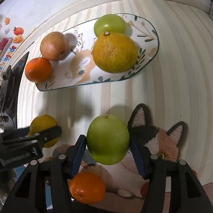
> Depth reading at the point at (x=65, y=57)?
roughly 0.197 meters
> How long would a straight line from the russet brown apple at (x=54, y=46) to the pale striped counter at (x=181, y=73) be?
roughly 0.229 meters
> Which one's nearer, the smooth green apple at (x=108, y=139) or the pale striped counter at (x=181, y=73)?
the smooth green apple
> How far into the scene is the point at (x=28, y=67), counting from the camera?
roughly 0.155 meters
